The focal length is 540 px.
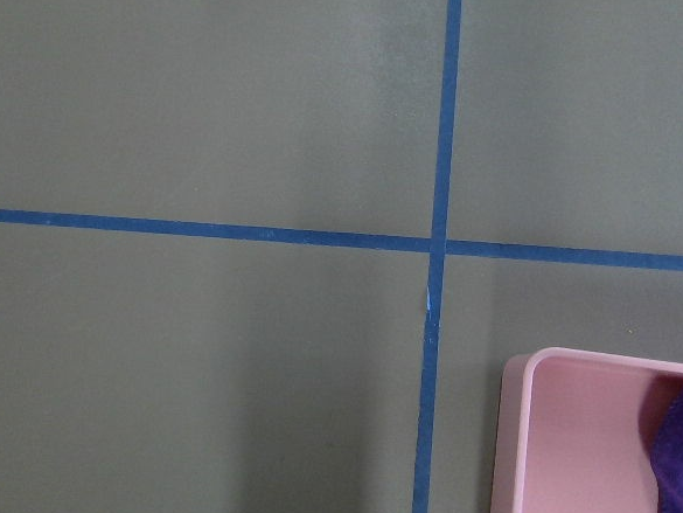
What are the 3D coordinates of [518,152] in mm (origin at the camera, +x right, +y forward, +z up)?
(124, 375, 73)

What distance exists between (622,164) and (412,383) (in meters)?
0.207

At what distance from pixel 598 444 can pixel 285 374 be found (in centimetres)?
20.8

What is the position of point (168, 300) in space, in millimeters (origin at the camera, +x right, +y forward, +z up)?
(-124, 390, -32)

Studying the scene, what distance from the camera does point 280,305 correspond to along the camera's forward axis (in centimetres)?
38.1

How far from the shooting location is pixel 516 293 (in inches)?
14.36

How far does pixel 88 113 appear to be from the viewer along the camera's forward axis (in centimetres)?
41.4

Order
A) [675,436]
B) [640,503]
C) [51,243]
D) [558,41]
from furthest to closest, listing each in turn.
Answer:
[51,243] → [558,41] → [640,503] → [675,436]

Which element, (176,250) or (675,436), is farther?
(176,250)

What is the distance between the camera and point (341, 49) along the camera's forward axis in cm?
39.7

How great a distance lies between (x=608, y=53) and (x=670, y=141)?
7.5cm

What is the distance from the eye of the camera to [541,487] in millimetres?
347

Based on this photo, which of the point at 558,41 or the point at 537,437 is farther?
the point at 558,41

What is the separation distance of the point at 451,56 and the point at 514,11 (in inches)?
2.21

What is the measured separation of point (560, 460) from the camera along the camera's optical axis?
34.8cm

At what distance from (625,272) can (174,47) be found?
364 millimetres

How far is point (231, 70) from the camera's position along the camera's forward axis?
1.328 feet

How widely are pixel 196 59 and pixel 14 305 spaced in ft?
0.753

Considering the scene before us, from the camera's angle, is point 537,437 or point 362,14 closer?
point 537,437

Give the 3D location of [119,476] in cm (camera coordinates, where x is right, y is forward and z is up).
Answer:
(-15.4, 37.8, -15.2)

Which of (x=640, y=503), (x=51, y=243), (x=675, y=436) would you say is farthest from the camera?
(x=51, y=243)

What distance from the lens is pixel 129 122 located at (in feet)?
1.343

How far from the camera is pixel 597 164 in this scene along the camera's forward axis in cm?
36.8
